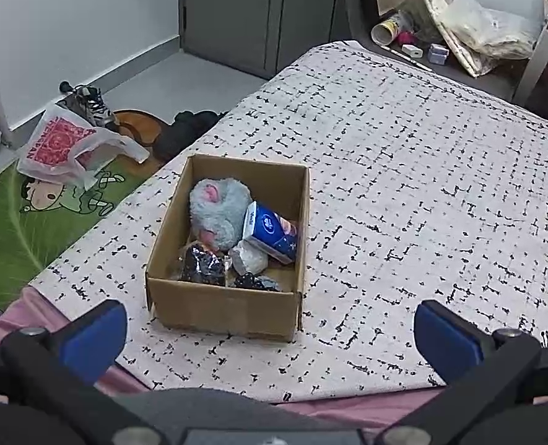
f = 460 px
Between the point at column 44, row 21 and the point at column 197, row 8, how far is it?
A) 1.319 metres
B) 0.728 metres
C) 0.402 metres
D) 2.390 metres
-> B) 0.728 metres
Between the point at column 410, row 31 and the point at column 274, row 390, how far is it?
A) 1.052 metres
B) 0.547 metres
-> A) 1.052 metres
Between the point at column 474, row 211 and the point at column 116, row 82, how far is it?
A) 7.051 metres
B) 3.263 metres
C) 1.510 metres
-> C) 1.510 metres
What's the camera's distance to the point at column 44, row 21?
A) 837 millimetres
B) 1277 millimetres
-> B) 1277 millimetres
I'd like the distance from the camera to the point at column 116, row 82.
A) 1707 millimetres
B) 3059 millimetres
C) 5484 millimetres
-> A) 1707 millimetres
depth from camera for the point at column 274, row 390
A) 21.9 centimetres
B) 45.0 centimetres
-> B) 45.0 centimetres
